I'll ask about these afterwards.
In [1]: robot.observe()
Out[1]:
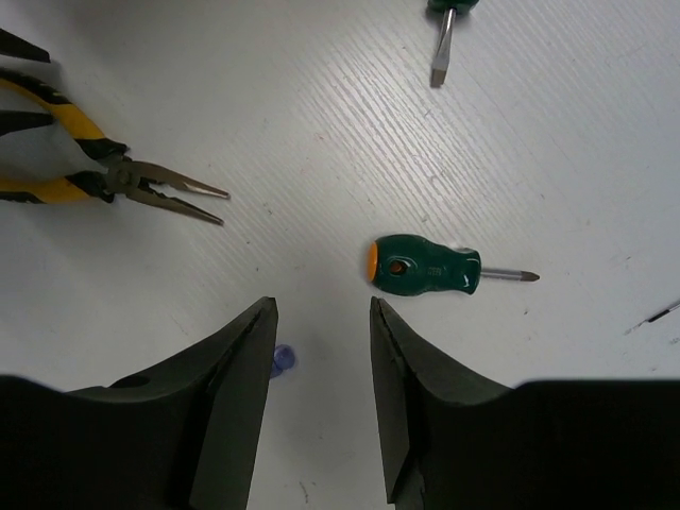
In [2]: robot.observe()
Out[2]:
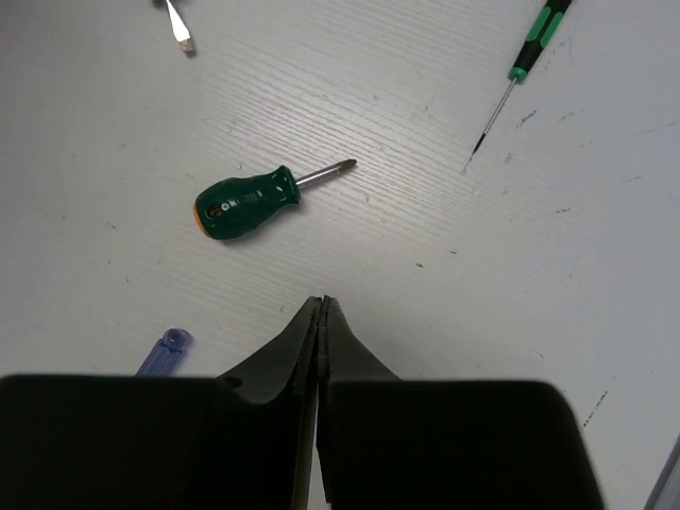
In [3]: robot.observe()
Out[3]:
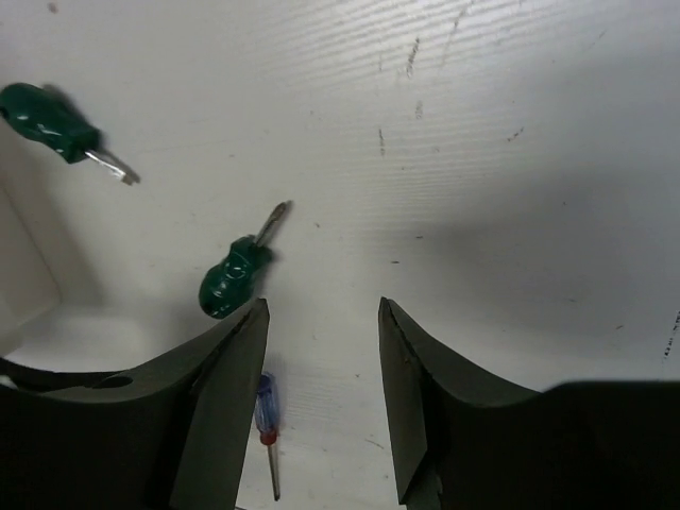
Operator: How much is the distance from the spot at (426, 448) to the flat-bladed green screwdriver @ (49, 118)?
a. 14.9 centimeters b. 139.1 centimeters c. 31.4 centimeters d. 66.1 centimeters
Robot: c
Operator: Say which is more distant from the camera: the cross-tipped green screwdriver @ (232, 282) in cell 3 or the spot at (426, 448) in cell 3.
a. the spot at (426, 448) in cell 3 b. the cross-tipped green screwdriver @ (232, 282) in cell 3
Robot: b
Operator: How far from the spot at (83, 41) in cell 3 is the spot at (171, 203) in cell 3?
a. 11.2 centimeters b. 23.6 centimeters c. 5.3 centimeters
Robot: a
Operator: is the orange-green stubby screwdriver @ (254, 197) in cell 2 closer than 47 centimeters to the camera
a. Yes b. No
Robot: a
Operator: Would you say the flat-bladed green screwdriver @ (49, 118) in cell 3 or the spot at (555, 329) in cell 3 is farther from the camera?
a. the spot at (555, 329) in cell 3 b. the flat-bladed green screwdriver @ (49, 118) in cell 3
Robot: b
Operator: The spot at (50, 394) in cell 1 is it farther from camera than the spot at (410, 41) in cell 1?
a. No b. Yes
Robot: a
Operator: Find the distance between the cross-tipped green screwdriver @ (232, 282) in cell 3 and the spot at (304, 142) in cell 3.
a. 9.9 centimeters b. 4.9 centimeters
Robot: a
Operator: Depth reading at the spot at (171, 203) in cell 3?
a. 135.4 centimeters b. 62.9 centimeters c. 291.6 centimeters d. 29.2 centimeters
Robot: d
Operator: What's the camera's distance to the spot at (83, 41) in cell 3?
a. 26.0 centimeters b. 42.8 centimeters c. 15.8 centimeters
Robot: a
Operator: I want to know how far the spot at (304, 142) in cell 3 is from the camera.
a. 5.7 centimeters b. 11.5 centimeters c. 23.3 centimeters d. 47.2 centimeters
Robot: c
